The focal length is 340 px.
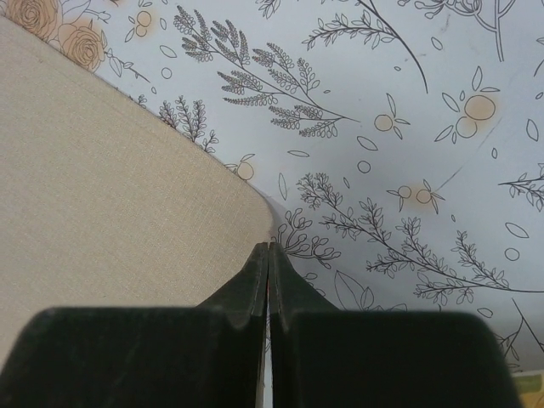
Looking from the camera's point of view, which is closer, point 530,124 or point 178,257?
point 530,124

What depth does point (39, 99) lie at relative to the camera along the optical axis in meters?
0.200

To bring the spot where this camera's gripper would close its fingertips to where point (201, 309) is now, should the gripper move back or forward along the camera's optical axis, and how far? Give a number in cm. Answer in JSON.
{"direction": "back", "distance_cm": 11.5}

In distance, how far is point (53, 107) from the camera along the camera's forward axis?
198 mm

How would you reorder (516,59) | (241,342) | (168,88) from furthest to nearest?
(168,88) > (516,59) > (241,342)

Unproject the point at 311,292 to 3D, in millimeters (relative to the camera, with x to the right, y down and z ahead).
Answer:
(10, 23, 89)

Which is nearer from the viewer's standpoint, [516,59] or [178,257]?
[516,59]

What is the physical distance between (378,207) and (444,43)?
3.17 inches

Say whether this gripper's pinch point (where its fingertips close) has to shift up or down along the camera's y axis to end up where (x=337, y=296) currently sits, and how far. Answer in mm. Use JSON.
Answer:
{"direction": "down", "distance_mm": 27}

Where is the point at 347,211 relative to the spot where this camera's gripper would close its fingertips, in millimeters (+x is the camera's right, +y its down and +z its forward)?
(39, -17, 19)

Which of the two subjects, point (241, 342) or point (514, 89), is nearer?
point (241, 342)

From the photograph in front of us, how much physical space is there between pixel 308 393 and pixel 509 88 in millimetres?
171

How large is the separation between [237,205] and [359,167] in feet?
0.216

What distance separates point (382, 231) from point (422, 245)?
19 millimetres

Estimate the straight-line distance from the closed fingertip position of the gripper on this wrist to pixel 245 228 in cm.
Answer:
3.5

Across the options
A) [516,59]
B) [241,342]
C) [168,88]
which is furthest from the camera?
[168,88]

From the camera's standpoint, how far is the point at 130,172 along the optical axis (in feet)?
0.628

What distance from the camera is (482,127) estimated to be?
15.1 centimetres

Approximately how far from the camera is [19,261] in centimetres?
21.5

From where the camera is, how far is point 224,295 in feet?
0.283

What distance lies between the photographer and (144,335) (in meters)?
0.032

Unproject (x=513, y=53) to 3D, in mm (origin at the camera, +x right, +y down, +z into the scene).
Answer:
(106, -68, 145)

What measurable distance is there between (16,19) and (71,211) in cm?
11.8

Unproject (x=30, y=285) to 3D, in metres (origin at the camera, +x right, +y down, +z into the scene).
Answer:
(-0.158, 0.051, 0.215)

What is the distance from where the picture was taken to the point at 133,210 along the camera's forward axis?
19.4 centimetres

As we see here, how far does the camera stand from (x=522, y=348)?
6.16 inches

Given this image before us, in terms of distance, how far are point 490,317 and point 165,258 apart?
0.172 meters
